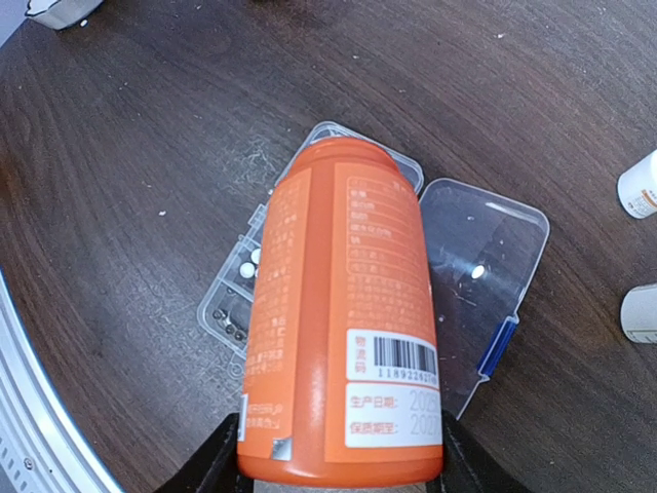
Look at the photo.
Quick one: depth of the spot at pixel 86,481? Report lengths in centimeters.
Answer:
16.1 centimeters from the camera.
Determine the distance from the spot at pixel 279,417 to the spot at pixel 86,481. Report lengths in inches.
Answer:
They're about 9.1 inches apart.
